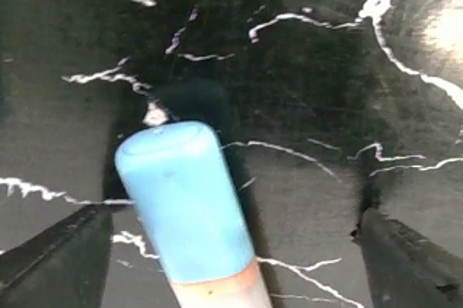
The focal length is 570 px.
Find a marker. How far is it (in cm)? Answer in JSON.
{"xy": [172, 166], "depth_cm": 12.6}
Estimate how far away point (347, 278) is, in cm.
16.2
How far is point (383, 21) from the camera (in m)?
0.125
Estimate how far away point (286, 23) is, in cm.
12.6
